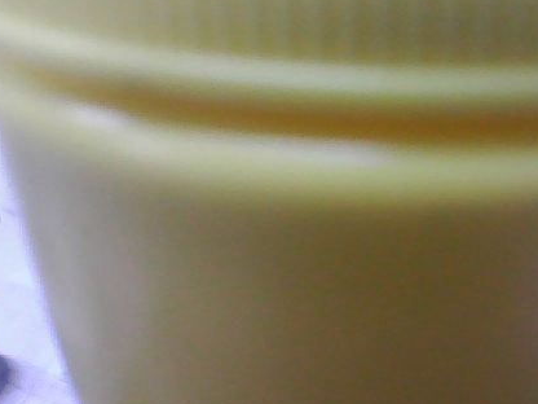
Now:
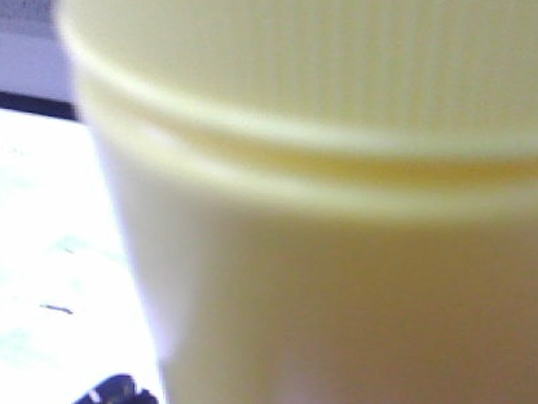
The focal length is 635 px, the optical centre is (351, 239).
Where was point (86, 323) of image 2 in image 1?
hidden
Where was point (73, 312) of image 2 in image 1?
hidden
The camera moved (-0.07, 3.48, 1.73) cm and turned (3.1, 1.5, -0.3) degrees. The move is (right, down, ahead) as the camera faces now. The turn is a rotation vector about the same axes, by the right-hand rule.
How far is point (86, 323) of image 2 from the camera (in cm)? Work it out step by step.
Match in image 1: hidden, so can't triangulate
Depth by eye ≈ 23.8 cm
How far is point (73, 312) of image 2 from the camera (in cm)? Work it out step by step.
Match in image 1: hidden, so can't triangulate
Depth by eye ≈ 24.3 cm
